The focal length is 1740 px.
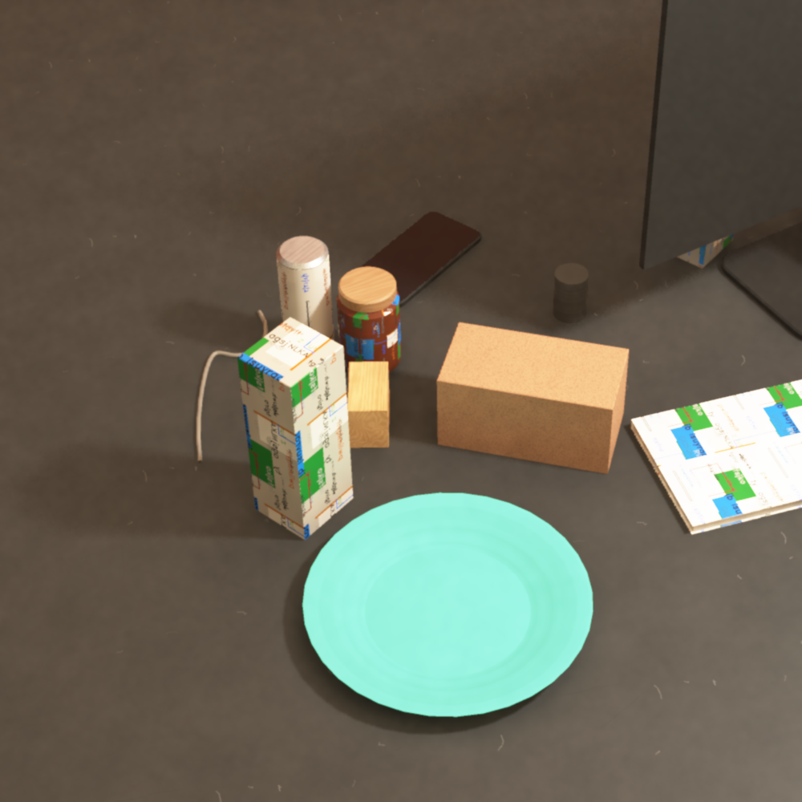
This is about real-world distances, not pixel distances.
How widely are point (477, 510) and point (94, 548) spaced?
1.204ft

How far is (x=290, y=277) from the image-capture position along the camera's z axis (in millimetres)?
1758

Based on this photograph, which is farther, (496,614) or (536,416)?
(536,416)

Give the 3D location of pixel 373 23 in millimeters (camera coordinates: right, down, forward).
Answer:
(-37, -506, 2328)

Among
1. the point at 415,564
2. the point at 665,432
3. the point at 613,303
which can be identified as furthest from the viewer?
the point at 613,303

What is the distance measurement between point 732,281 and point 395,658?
63.6 cm

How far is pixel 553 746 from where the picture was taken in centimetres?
147.7

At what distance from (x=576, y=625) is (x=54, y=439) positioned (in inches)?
22.62

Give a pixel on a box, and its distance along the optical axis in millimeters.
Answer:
[532,397], 1665 millimeters

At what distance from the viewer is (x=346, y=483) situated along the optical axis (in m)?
1.669

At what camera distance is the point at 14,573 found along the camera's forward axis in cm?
163.4

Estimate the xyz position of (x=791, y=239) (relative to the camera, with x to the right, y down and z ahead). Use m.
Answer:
(0.439, -0.182, 1.954)

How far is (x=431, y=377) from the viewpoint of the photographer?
181.7 centimetres

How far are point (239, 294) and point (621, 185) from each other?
478 mm

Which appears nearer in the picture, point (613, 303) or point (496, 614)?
point (496, 614)

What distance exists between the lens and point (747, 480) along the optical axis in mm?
1681

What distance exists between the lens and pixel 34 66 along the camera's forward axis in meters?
2.273

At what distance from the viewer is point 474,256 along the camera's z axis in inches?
77.24
